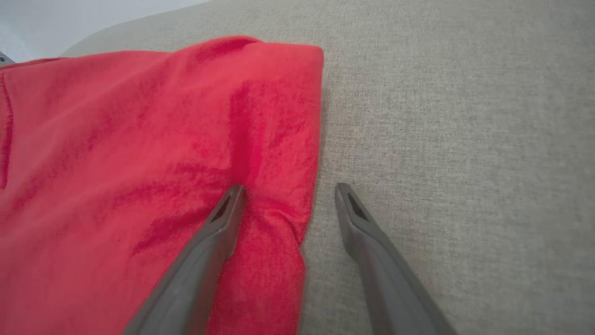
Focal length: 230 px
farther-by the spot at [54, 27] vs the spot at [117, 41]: 31.2 cm
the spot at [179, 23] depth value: 24.2 cm
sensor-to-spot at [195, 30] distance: 22.3 cm
